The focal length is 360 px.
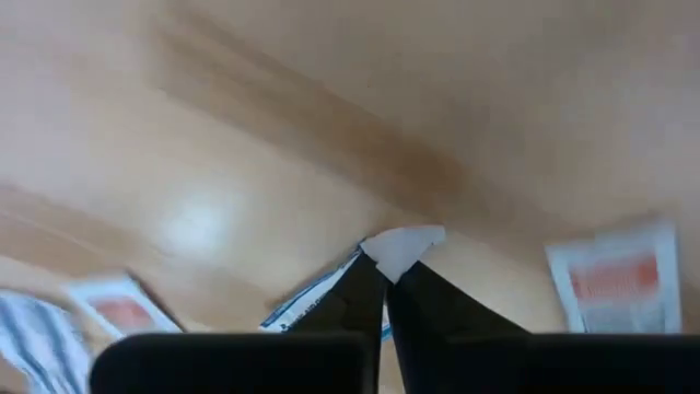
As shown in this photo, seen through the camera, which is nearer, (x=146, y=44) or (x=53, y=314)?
(x=146, y=44)

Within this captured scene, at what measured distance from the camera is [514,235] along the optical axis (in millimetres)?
91

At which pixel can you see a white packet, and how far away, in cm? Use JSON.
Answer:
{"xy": [403, 246], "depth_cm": 9.7}

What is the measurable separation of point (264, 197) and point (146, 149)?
3.1 cm

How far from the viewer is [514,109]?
0.239ft

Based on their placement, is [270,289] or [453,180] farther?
[270,289]

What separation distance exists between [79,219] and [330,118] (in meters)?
0.082

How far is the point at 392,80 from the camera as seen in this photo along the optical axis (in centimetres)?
7.2

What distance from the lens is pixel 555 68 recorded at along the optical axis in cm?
6.8

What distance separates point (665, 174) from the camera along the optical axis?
0.078m

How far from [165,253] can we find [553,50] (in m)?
0.112

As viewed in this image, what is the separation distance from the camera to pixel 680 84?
0.220ft

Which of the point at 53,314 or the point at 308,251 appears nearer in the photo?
the point at 308,251

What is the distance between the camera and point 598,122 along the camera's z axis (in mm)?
72

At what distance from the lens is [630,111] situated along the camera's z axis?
0.232 feet

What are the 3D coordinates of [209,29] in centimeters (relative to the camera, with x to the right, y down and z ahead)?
(-2.8, -3.3, 6.9)

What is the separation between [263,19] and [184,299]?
9.5 centimetres

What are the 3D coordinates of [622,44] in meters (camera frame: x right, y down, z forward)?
(0.050, -0.028, 0.064)
